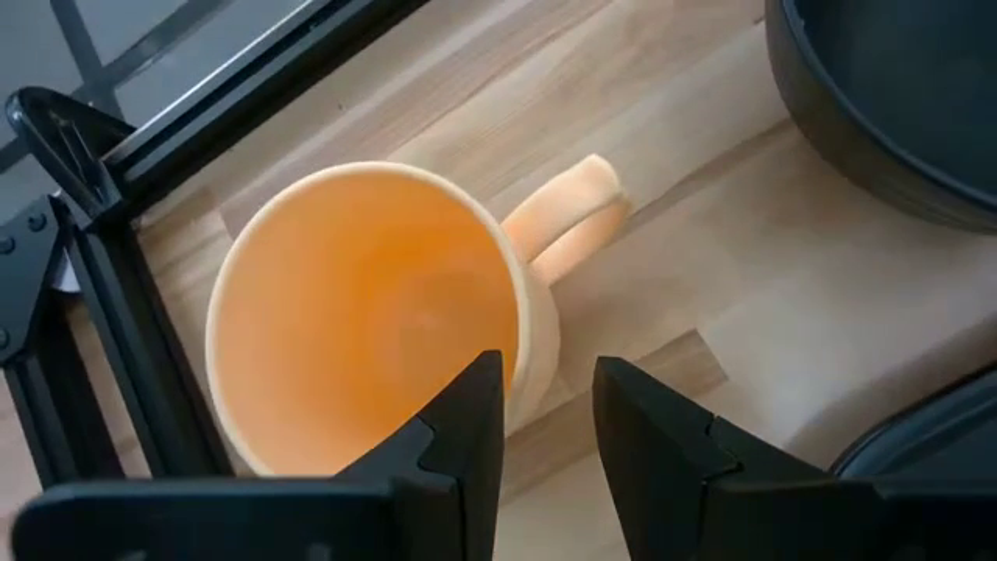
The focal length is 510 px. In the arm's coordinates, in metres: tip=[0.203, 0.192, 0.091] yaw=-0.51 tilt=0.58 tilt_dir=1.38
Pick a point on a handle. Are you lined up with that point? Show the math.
Handle: pixel (563, 218)
Where the gripper would land: (577, 379)
Error right in the picture ≈ 0.003 m
Error up in the picture ≈ 0.040 m
Picture right, in the arm's axes = (cos(yaw), sin(yaw)) = (cos(-0.51), sin(-0.51)) = (0.873, -0.488)
Picture up, in the arm's axes = (-sin(yaw), cos(yaw)) = (0.488, 0.873)
Move = error right × picture right + error up × picture up = 0.003 × (0.873, -0.488) + 0.040 × (0.488, 0.873) = (0.022, 0.033) m
New position = tip + move = (0.203, 0.192) + (0.022, 0.033) = (0.225, 0.225) m
Distance to move = √(0.022² + 0.033²) = 0.040 m
Lined up (within 0.02 m)? 0.040 ≥ 0.02, so no
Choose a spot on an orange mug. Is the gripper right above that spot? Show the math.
Orange mug: pixel (359, 312)
Where the gripper would land: (577, 379)
Error right in the picture ≈ -0.071 m
Error up in the picture ≈ 0.022 m
Picture right, in the arm's axes = (cos(yaw), sin(yaw)) = (cos(-0.51), sin(-0.51)) = (0.873, -0.488)
Picture up, in the arm's axes = (-sin(yaw), cos(yaw)) = (0.488, 0.873)
Move = error right × picture right + error up × picture up = -0.071 × (0.873, -0.488) + 0.022 × (0.488, 0.873) = (-0.051, 0.054) m
New position = tip + move = (0.203, 0.192) + (-0.051, 0.054) = (0.152, 0.246) m
Distance to move = √((-0.051)² + 0.054²) = 0.074 m
Lined up (within 0.02 m)? 0.074 ≥ 0.02, so no
